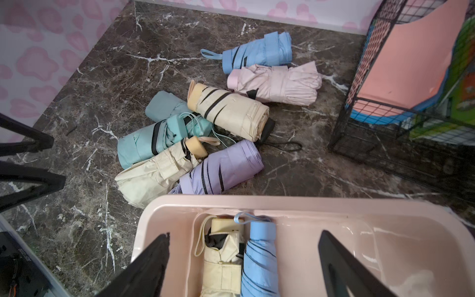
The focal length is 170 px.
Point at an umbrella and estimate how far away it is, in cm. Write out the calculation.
Location: (276, 84)
Edges: (228, 88), (321, 82)
Size in the image = sqrt((321 - 228)^2 + (88 - 82)^2) = 93 px
Physical size ≈ 17.5 cm
Depth = focal length * physical size / size in the image = 170 * 17.5 / 93 = 32.0 cm
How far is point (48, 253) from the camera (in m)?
0.356
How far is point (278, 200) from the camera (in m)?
0.162
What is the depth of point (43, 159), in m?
0.444
